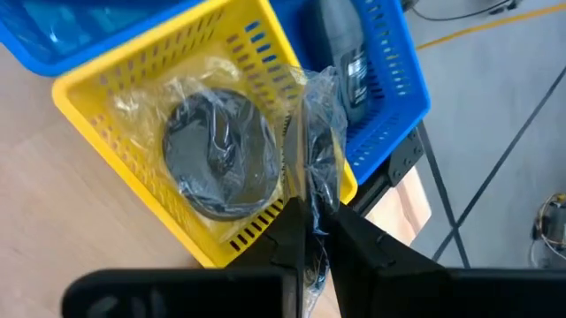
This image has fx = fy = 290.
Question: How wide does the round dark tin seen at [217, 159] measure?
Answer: 7.5 centimeters wide.

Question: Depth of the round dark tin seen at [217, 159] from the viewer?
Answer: Estimated at 19.4 centimeters.

